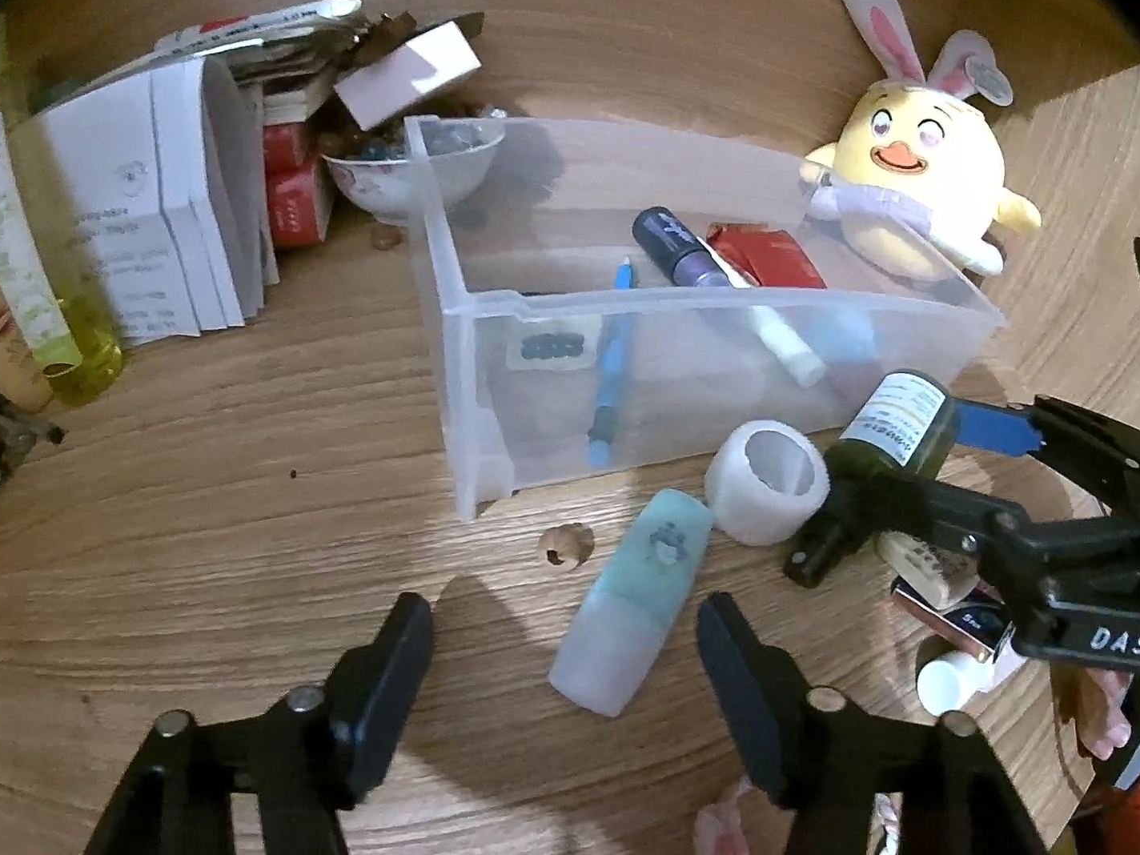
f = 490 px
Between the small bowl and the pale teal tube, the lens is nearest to the pale teal tube.
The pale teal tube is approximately 0.024 meters in width.
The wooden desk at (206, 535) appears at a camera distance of 0.132 meters.
